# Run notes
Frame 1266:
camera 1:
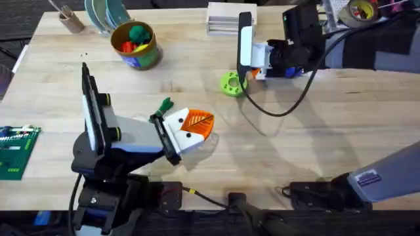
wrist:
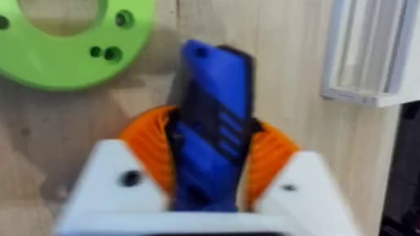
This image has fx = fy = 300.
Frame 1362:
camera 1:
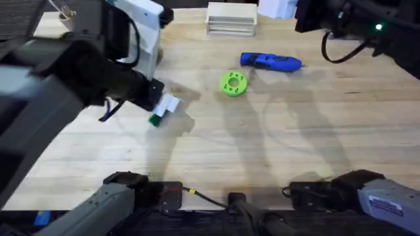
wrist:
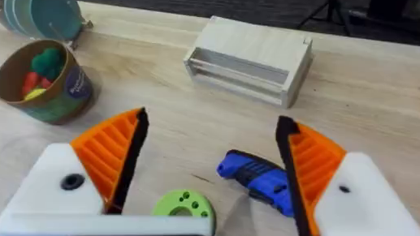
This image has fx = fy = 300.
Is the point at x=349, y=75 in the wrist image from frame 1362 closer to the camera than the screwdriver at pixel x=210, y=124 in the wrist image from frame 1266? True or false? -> False
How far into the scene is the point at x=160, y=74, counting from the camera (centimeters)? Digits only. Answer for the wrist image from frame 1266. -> 18.6
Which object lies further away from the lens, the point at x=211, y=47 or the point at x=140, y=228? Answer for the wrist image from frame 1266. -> point at x=211, y=47
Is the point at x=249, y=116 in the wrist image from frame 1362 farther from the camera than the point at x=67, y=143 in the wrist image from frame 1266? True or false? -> True
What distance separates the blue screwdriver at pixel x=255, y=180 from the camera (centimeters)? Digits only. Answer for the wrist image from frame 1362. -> 39.4
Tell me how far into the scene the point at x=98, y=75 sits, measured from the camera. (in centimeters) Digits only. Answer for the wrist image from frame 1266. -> 14.7
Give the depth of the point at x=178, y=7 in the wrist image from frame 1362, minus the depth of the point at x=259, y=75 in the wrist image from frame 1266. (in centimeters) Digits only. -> 176.0
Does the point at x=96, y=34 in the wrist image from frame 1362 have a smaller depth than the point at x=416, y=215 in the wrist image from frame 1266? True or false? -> True
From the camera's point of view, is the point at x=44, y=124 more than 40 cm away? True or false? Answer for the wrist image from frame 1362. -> True
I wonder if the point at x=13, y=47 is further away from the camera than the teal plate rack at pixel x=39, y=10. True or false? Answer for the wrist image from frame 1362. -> True
